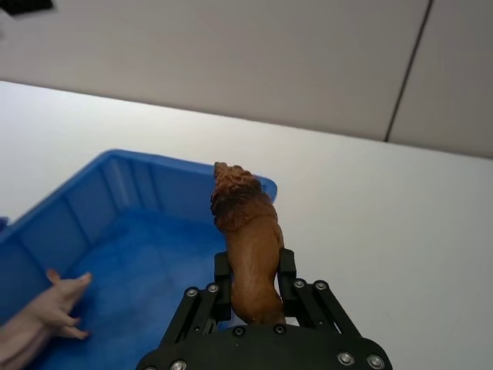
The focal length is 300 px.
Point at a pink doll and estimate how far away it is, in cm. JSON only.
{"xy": [38, 319], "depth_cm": 21.5}
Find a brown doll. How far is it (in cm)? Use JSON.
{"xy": [248, 243], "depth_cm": 15.6}
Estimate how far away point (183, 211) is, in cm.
32.1
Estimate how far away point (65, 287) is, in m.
0.234
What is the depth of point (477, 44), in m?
0.355
